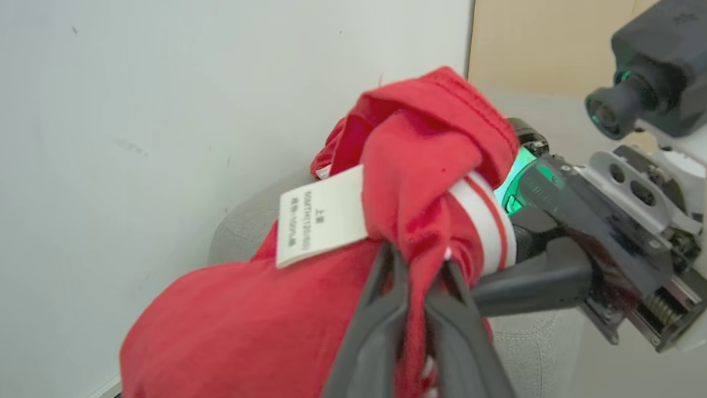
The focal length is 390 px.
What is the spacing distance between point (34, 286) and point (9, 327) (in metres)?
0.056

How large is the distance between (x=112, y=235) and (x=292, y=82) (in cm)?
43.0

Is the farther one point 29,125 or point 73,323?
point 73,323

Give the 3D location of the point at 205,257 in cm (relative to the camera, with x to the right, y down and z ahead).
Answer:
(-27.4, 10.9, 76.6)

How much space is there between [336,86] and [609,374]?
846mm

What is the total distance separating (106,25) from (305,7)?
1.258 feet

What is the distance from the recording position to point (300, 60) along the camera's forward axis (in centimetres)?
82.2

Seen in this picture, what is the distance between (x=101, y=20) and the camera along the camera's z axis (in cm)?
51.7

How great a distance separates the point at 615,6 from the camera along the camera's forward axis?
1142 millimetres

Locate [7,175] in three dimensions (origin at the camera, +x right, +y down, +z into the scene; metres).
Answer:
(-0.402, -0.028, 0.487)

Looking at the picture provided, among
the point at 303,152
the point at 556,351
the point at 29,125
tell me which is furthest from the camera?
the point at 303,152

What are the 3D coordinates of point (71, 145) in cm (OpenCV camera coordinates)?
(-35.9, -6.9, 53.2)

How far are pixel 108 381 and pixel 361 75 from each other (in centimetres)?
82.0

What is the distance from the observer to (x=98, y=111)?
1.791 feet

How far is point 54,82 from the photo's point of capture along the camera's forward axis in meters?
0.497

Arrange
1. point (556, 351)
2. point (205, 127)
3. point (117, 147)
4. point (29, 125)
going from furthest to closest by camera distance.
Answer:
point (205, 127) → point (117, 147) → point (29, 125) → point (556, 351)

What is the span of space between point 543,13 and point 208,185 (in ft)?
4.045

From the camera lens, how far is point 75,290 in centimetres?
58.7

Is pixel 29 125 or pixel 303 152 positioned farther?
pixel 303 152

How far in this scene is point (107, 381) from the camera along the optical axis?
66.7cm

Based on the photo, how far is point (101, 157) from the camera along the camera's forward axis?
565 millimetres

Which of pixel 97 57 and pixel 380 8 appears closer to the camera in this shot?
pixel 97 57

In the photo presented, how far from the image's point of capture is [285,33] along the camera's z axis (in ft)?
2.523
